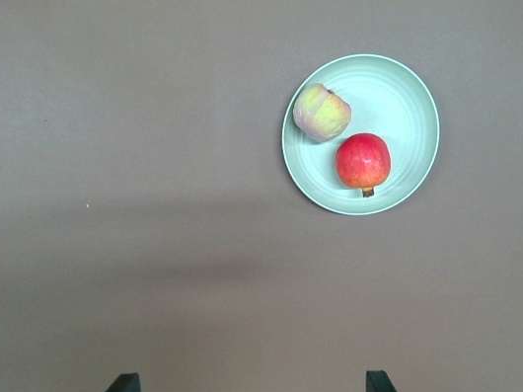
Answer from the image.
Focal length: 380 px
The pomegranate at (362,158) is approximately 7.6cm in width.
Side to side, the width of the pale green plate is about 22.3cm.
